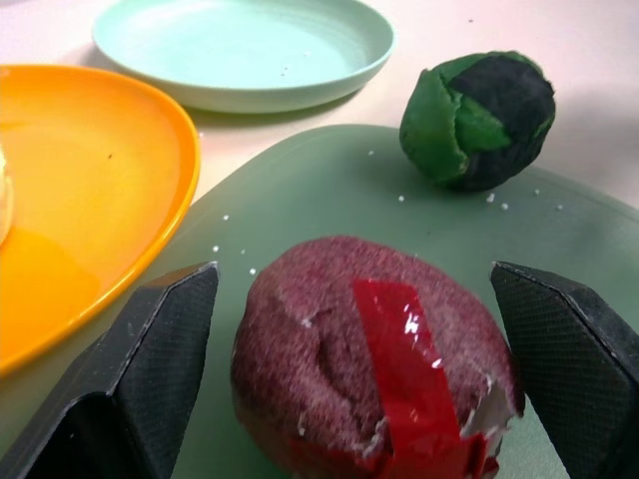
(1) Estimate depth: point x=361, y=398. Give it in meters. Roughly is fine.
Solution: It's about 0.06 m away.
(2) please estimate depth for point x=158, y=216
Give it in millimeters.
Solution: Roughly 151 mm.
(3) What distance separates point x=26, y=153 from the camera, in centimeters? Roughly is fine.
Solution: Around 18 cm.
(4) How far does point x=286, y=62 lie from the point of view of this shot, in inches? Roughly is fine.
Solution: I'd estimate 11 in.
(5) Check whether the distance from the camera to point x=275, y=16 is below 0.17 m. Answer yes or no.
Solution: no
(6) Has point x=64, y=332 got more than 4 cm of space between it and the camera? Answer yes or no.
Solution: yes
